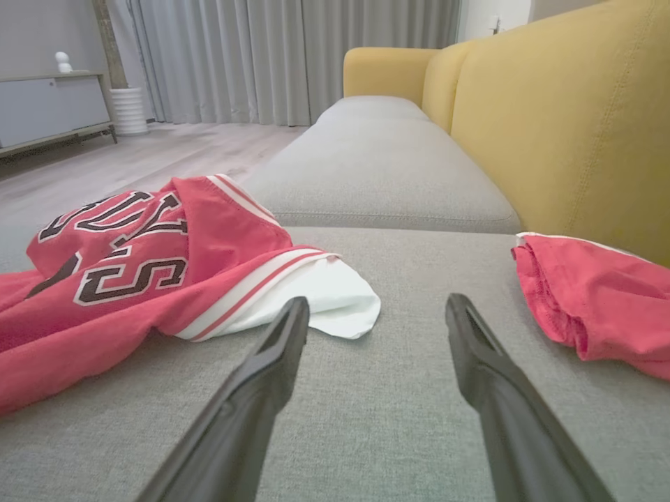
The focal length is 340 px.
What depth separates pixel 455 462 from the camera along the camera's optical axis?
163mm

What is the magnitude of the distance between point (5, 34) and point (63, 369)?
3076 millimetres

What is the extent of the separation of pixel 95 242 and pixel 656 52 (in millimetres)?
641

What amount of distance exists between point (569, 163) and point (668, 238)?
0.203 metres

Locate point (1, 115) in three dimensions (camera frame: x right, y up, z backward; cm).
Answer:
(-176.1, 71.6, -197.7)

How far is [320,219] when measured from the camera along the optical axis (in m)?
0.604

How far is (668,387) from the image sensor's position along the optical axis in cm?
19.4

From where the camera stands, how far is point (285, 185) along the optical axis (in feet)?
2.200

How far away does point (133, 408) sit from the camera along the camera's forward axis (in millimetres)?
199

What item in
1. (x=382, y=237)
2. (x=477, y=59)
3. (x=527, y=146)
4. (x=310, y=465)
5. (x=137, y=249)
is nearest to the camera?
(x=310, y=465)

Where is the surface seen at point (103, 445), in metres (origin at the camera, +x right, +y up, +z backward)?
(-0.121, -0.102, -0.182)

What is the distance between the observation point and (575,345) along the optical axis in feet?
0.686

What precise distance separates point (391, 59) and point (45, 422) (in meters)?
2.791

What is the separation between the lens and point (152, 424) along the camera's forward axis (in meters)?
0.190

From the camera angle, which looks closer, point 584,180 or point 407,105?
point 584,180

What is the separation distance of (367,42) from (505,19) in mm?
1753

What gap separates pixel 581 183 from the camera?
19.70 inches

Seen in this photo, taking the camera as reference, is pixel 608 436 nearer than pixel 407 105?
Yes

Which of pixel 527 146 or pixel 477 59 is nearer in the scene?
pixel 527 146

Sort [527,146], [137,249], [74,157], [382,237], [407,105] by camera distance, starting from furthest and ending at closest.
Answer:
[74,157] > [407,105] > [527,146] > [382,237] > [137,249]

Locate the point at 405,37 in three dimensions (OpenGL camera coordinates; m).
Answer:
(0.646, 1.950, -3.213)

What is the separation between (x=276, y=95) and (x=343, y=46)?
79.2 centimetres

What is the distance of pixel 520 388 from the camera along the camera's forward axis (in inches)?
2.59
